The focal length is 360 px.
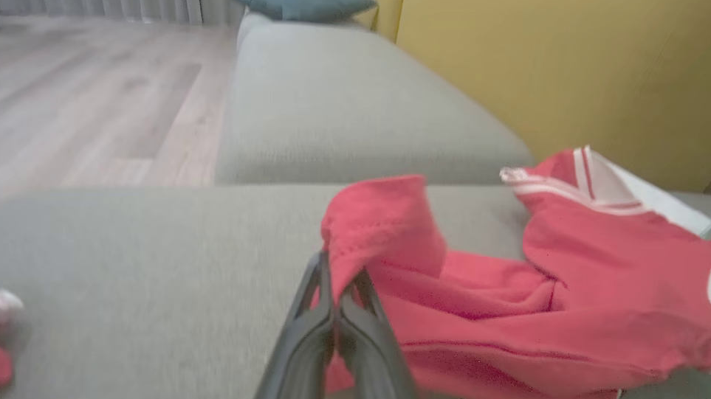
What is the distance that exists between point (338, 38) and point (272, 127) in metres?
0.755

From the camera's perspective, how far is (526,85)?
76.8cm

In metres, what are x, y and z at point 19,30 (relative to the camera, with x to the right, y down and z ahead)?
(-2.339, -1.192, 2.381)

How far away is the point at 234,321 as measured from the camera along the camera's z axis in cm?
22.7

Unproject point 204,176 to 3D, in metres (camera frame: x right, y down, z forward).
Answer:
(-0.461, -0.070, 1.081)

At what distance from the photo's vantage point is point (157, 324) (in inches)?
8.55

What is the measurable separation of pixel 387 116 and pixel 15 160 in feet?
3.791

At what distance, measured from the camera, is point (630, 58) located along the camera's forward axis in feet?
1.866

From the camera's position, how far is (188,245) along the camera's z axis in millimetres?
287

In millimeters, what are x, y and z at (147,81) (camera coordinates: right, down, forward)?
(-1034, -588, 1769)

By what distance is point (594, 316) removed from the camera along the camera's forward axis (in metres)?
0.173

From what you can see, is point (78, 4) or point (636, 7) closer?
point (636, 7)

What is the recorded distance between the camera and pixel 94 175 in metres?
1.013

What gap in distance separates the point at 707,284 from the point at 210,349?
34.2 centimetres

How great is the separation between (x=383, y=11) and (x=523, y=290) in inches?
65.20

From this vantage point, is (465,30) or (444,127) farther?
(465,30)

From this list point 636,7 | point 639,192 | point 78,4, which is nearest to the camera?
point 639,192

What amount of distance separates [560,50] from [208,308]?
741 mm

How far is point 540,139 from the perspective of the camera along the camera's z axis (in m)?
0.725

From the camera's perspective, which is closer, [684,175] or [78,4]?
[684,175]

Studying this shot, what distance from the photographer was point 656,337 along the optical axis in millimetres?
177

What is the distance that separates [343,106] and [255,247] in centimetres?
42.3

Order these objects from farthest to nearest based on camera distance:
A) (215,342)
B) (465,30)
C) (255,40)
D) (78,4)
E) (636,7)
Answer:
(78,4) > (255,40) > (465,30) > (636,7) > (215,342)
